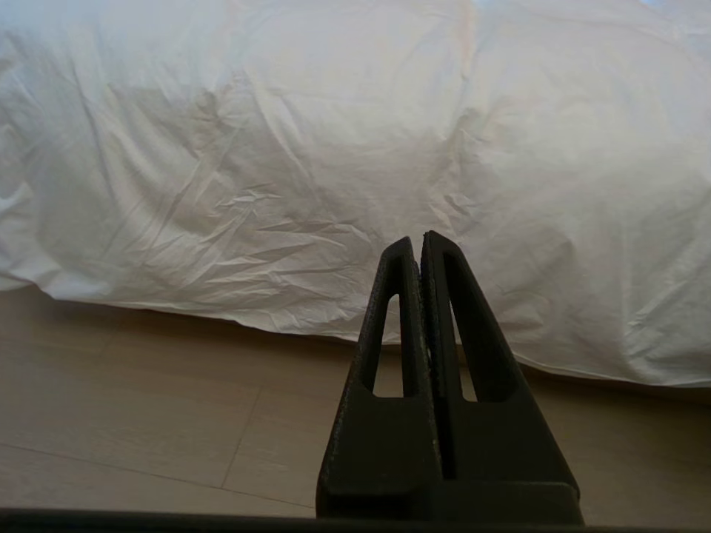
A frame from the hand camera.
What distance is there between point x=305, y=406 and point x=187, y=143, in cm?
51.4
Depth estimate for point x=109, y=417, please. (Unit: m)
0.889
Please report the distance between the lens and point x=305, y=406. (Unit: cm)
91.2
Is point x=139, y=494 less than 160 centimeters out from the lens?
yes
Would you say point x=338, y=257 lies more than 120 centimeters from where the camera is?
no
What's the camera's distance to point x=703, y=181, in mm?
540
